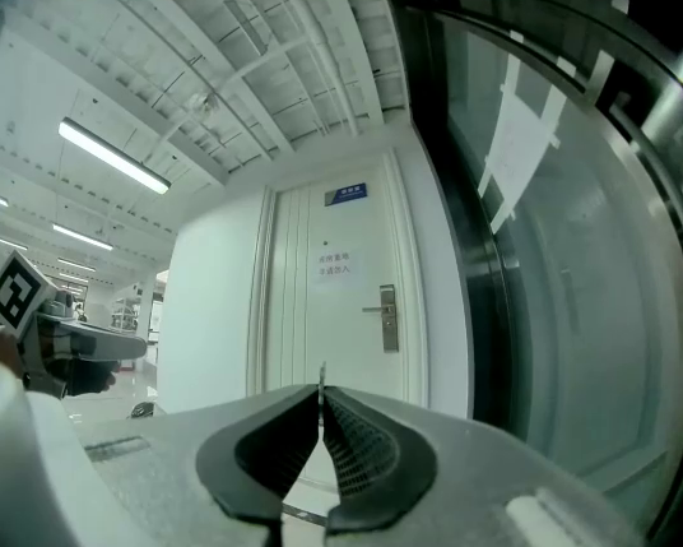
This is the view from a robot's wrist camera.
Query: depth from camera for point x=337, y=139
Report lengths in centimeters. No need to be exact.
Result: 144 cm
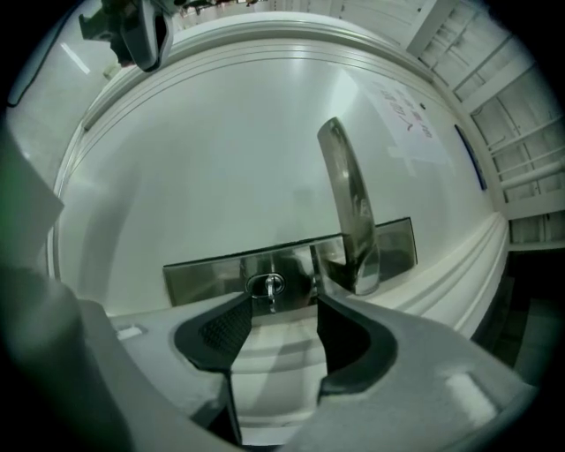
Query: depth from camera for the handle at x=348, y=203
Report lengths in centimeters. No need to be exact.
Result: 8 cm
